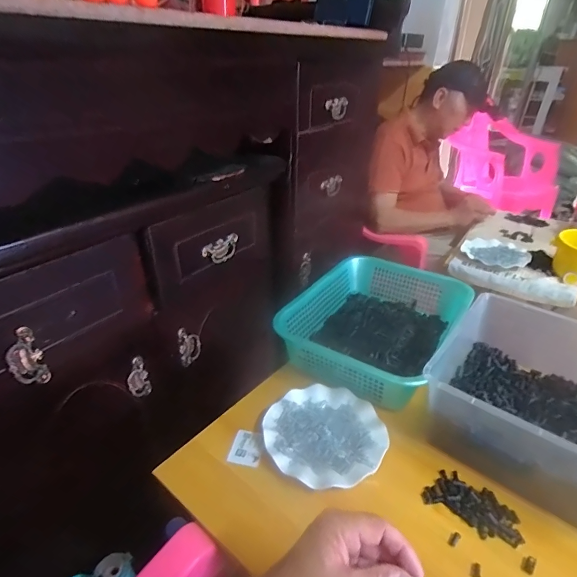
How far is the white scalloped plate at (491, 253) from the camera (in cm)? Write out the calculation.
Edges: (460, 247), (531, 259)
Real size ≈ 21.9 cm
Size in pixels = √((531 − 460)² + (259 − 247)²) = 72 px
Focal length ≈ 380 px
Depth = focal length × real size ÷ size in pixels = 380 × 21.9 ÷ 72 = 115.6 cm
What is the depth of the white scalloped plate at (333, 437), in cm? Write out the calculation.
Edges: (262, 435), (389, 435)
Real size ≈ 20.3 cm
Size in pixels = 389 − 262 = 127 px
Depth = focal length × real size ÷ size in pixels = 380 × 20.3 ÷ 127 = 60.7 cm
